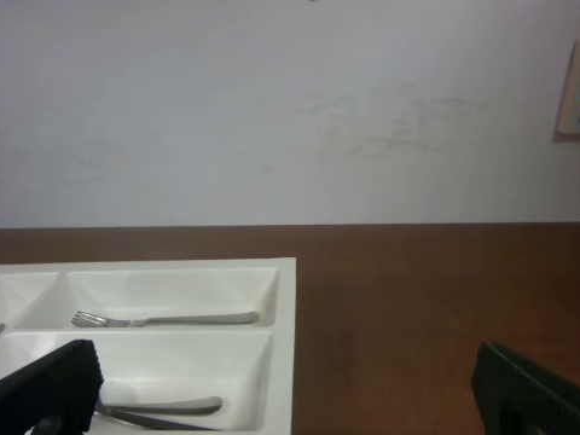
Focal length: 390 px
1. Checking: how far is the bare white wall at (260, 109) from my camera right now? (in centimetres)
About 57.0 cm from the camera.
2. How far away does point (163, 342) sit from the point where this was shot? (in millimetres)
339 mm from the camera.
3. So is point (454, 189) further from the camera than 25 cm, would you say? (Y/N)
Y.
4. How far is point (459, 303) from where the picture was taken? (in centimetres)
About 43.6 cm from the camera.
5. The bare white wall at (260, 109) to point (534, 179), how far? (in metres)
Around 0.417 m.
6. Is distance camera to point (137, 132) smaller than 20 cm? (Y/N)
N.
